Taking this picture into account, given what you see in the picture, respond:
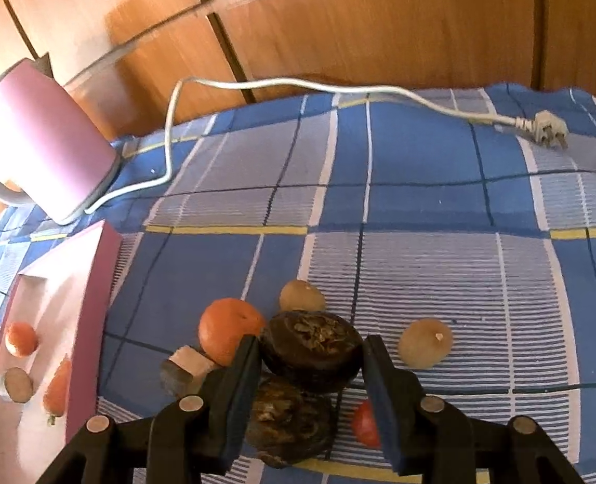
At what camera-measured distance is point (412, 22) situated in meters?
0.280

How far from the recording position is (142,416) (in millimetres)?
173

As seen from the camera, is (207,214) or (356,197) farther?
(207,214)

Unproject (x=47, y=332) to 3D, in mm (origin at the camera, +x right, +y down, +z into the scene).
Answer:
(-263, 90, 248)

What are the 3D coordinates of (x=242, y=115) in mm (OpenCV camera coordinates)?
(-71, -161, 380)

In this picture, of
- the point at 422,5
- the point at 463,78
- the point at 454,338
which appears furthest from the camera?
the point at 463,78

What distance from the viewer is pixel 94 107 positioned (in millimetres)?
462

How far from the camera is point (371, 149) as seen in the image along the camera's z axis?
0.891 ft

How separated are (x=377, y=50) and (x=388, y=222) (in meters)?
0.238

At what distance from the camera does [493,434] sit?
0.202 ft

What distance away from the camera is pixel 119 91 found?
429mm

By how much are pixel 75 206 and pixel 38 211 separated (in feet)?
0.856

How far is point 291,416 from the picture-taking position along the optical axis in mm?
133

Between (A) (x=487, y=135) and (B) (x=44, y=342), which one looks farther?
(B) (x=44, y=342)

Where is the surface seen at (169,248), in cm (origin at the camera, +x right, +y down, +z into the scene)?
(-11.4, 0.5, 26.7)

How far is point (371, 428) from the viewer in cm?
12.5

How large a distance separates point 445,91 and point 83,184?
18.60 inches

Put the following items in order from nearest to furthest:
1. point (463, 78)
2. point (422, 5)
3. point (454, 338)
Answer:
point (454, 338)
point (422, 5)
point (463, 78)

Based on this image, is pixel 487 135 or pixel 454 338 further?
pixel 487 135

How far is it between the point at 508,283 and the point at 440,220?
66 millimetres

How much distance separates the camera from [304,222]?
0.798 ft

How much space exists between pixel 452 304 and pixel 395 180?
4.47 inches
